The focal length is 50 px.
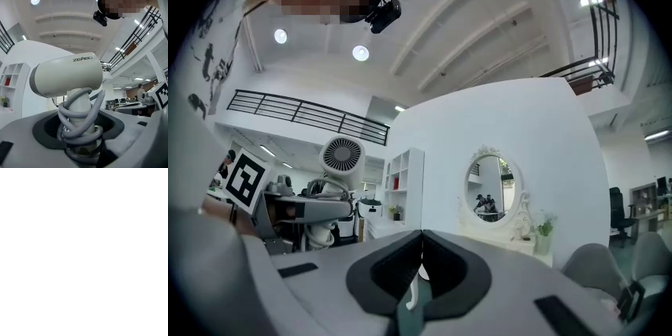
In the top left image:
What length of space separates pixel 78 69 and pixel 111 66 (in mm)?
4310

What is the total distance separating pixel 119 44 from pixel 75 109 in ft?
19.70

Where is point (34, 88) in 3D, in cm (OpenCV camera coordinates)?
(-10.4, 1.0, 9.0)

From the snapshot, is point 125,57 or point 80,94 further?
point 125,57

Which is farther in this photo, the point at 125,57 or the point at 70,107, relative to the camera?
the point at 125,57

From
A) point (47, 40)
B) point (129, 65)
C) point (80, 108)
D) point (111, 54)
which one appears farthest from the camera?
point (111, 54)

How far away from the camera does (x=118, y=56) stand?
9.736ft

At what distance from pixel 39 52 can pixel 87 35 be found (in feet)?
13.73

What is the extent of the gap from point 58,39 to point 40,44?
11.181 feet

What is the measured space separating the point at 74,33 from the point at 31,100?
5073 millimetres

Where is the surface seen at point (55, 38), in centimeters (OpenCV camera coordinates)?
(-240.2, -393.0, 351.5)

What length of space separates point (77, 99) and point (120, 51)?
402.0 cm

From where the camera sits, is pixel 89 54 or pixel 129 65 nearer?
pixel 89 54

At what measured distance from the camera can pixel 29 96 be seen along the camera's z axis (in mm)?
879

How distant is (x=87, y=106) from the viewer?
0.286ft

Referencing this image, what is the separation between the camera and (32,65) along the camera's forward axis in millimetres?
1083

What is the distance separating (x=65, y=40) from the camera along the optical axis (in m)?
3.87

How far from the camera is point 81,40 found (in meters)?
3.97

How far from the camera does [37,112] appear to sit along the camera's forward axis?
828 millimetres

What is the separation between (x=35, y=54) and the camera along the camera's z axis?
119.9 cm

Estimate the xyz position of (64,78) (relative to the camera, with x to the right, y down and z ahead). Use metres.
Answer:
(-0.034, -0.010, 0.091)

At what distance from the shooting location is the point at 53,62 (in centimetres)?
9.3

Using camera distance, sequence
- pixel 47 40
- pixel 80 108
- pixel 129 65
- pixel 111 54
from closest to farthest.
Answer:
pixel 80 108
pixel 129 65
pixel 47 40
pixel 111 54
